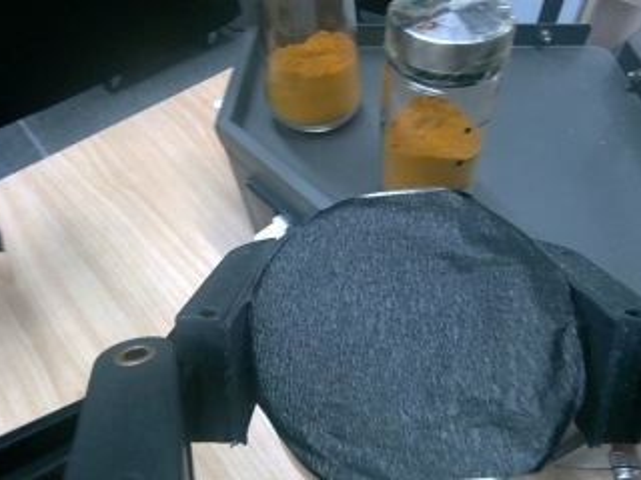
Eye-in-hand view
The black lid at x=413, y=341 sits 6.9 cm from the camera.
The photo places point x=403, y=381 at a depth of 6.5 cm.
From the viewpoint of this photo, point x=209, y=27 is 171.9 cm away.
